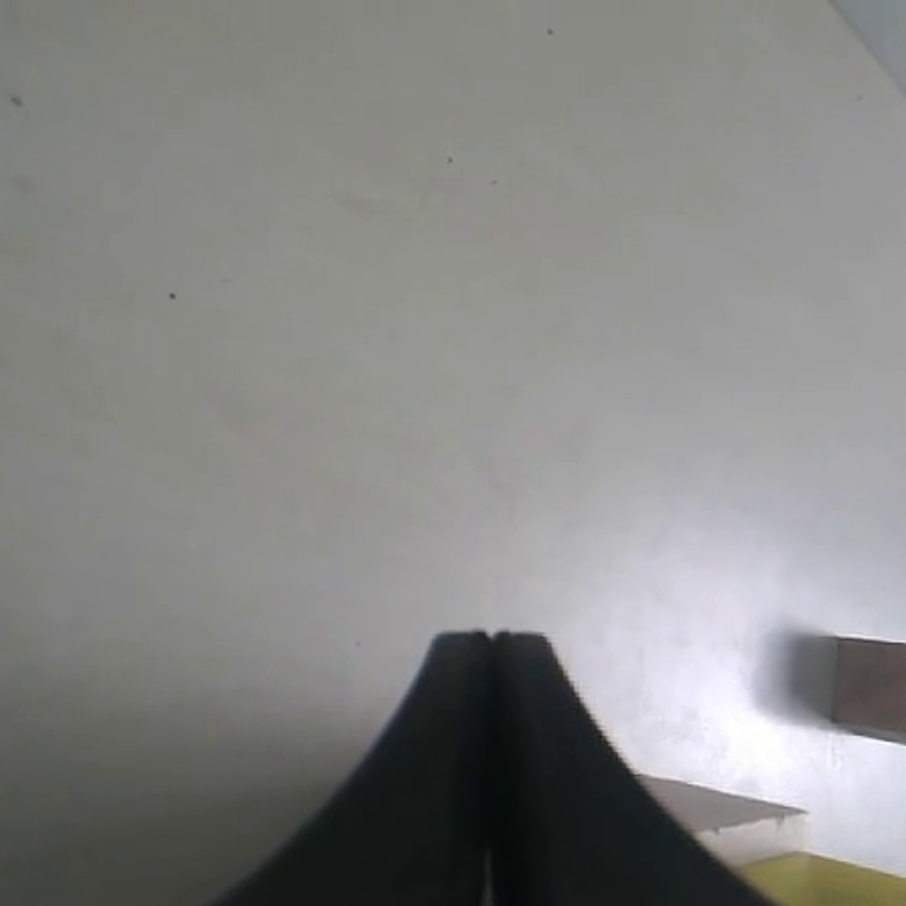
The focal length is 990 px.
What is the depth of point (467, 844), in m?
0.08
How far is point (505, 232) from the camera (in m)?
0.31
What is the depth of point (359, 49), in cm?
26.9
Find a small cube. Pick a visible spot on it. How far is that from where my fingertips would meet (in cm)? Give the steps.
Where the fingertips would meet: pixel (502, 707), depth ≈ 12.0 cm
Small cube: pixel (894, 688), depth ≈ 43.9 cm
Ahead = object depth - fingertip depth = 43.9 - 12.0 = 31.9 cm
Right of the fingertips ≈ 17.6 cm
Down from the fingertips ≈ 7.6 cm
Total distance = sqrt(ahead^2 + right^2 + down^2) = sqrt(31.9^2 + 17.6^2 + 7.6^2) = 37.2 cm
